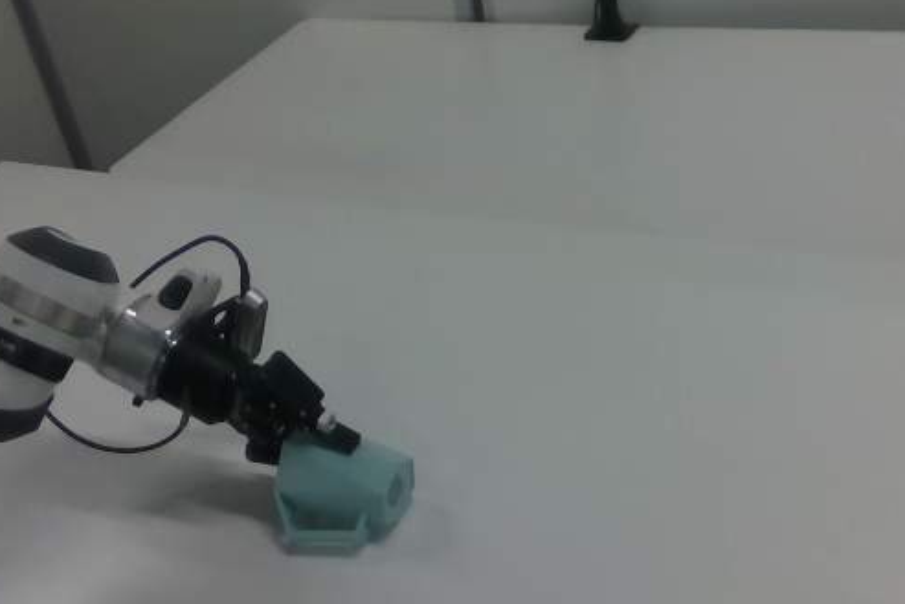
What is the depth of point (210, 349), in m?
0.99
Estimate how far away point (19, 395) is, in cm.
90.5
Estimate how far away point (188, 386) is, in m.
0.98
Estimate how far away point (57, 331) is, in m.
0.91
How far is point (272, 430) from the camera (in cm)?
100.4
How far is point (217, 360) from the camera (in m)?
0.98
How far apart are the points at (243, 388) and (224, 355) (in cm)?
3.4
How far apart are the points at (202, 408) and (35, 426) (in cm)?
13.8
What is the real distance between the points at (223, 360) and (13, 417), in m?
0.18
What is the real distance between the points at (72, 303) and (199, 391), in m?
0.13
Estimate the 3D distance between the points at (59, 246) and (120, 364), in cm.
12.3
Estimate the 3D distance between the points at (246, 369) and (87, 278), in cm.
15.8
